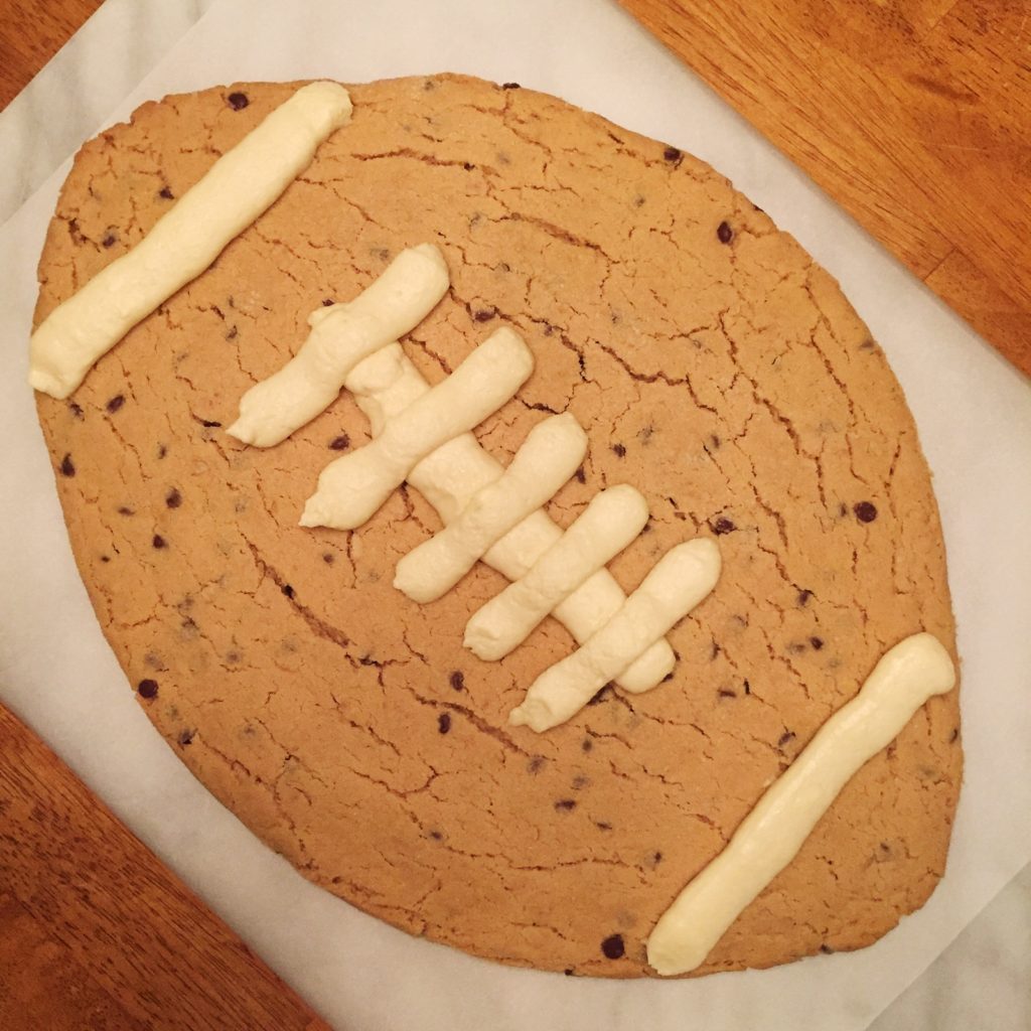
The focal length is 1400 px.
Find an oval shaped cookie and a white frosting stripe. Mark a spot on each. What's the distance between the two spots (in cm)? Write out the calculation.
Oval shaped cookie: pixel (395, 670), depth ≈ 42.1 cm
White frosting stripe: pixel (799, 803), depth ≈ 41.5 cm
Difference across the image ≈ 12.6 cm
Depth difference = 42.1 - 41.5 = 0.6 cm
Distance = sqrt(difference across the image^2 + depth difference^2) = sqrt(12.6^2 + 0.6^2) = 12.6 cm
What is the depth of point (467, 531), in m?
0.404
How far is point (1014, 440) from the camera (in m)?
0.447
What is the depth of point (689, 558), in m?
0.413
